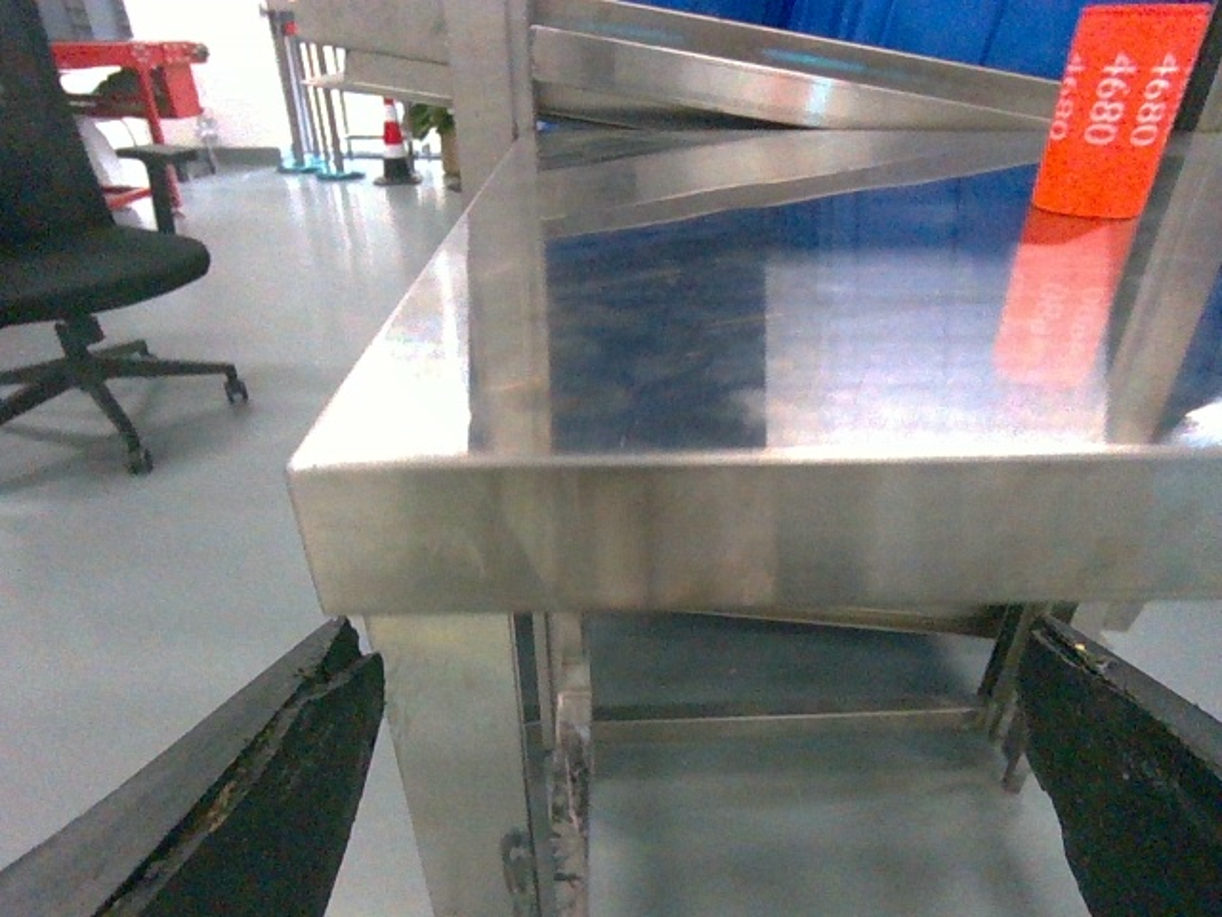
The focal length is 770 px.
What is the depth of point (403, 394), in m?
0.186
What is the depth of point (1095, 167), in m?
0.347
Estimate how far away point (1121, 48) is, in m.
0.322
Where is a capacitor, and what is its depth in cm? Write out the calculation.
Position in the image: (1127, 106)
Edges: (1060, 87), (1171, 124)
Span in the image = sqrt((1171 - 1060)^2 + (124 - 87)^2) = 117 px
Physical span: about 5.0 cm
Distance = focal length * physical span / span in the image = 770 * 5.0 / 117 = 32.9 cm
